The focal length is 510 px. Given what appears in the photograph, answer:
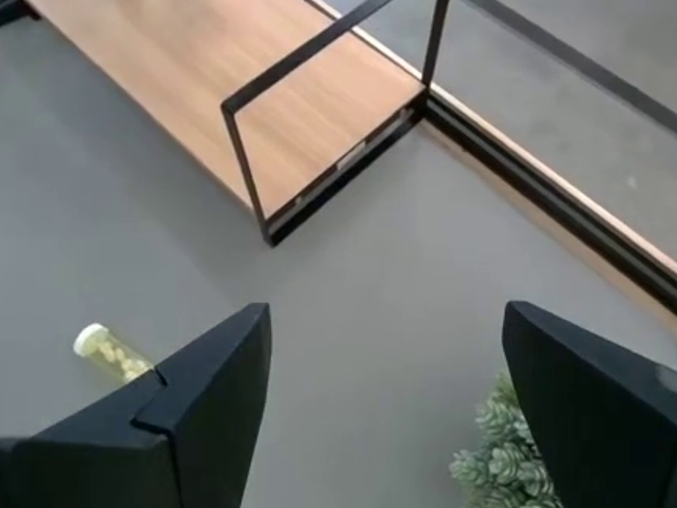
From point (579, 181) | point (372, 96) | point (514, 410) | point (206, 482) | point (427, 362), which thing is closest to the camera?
point (206, 482)

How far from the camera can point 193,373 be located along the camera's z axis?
76 millimetres

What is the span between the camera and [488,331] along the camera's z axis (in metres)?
0.412

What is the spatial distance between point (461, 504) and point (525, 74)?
1.540m

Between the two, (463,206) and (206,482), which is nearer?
(206,482)

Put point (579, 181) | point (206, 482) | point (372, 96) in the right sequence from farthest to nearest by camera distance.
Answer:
point (579, 181)
point (372, 96)
point (206, 482)

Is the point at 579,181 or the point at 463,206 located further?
the point at 579,181

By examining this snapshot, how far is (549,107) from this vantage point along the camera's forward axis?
60.91 inches

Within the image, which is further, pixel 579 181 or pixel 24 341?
pixel 579 181

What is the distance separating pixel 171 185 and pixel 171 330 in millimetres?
138

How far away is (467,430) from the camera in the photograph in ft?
1.248

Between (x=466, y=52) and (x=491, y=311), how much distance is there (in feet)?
4.749

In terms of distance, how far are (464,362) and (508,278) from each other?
0.084 metres

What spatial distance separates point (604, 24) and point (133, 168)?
5.835ft

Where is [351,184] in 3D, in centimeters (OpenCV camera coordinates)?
(1.3, -6.4, 47.3)

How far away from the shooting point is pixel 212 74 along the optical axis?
475mm

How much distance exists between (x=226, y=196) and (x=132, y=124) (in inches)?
5.14

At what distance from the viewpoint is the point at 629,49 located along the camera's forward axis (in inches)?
64.74

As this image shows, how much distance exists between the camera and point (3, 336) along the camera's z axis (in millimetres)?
418

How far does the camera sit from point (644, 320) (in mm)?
412

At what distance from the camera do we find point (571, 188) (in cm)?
45.5

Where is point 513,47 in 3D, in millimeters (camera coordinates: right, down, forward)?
(576, -679, 1656)

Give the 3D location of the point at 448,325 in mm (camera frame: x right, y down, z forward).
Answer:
(90, 57, 415)
